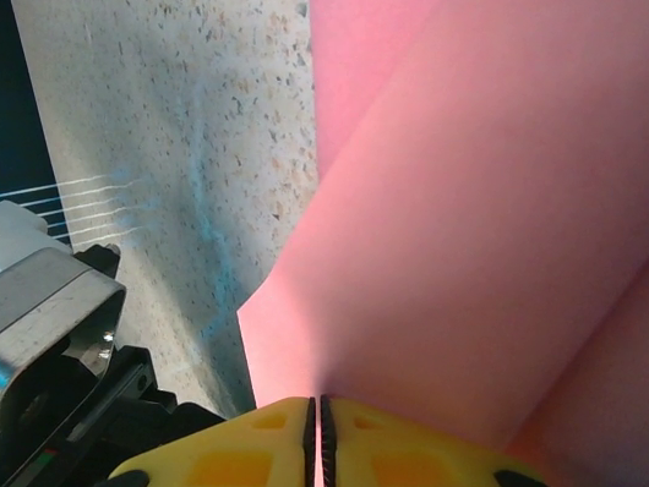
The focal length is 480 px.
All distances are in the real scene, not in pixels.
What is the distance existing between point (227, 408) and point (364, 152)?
0.551 ft

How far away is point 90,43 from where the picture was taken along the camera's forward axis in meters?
0.239

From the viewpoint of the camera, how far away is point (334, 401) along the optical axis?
8.4 centimetres

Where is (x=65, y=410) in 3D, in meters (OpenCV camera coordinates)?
(-0.076, 0.049, 0.137)

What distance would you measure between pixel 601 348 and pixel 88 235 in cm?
46.4

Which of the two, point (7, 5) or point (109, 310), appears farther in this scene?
point (7, 5)

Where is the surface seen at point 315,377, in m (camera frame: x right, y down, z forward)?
(-0.002, 0.025, 0.089)

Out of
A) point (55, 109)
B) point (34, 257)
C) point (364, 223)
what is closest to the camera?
point (364, 223)

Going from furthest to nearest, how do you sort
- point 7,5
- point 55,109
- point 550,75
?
point 7,5 → point 55,109 → point 550,75

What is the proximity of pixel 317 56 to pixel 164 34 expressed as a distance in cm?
9.2

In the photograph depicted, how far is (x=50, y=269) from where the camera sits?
0.113 meters

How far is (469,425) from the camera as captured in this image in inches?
2.80

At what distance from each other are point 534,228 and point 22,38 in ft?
1.869

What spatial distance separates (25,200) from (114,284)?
582mm

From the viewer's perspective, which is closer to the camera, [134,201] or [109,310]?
[109,310]

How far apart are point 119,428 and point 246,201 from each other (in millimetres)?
83

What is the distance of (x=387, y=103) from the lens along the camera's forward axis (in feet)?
0.214

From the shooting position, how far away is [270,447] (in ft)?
0.226

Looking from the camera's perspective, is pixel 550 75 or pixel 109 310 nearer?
pixel 550 75

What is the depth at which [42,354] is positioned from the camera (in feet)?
0.317

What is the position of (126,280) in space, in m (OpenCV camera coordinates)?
(-0.140, 0.026, 0.334)

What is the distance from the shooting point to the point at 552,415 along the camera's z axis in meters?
0.066

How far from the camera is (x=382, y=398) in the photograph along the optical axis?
7.9 cm
